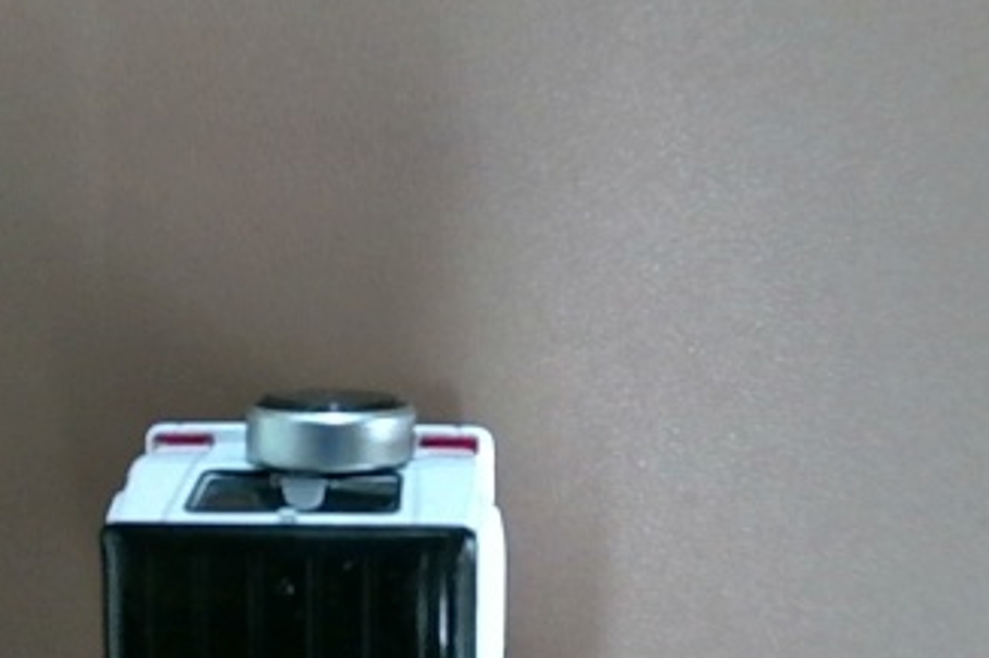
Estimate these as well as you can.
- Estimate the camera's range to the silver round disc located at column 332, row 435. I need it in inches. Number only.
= 5.4
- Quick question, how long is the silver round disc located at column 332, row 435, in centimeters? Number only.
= 2.0
